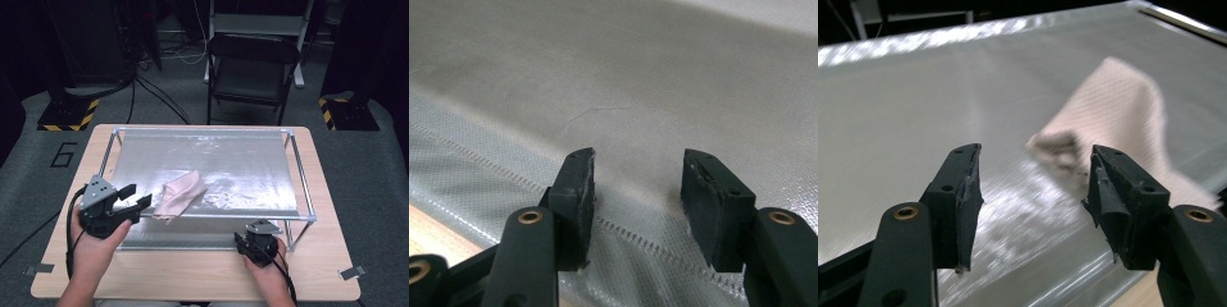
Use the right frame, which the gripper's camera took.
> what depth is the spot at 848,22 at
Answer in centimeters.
The depth is 178.2 cm.
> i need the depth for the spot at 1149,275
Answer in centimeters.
The spot at 1149,275 sits about 31.5 cm away.
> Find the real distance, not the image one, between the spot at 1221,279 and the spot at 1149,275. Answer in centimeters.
30.7 cm or so.
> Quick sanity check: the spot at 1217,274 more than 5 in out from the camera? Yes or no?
No.
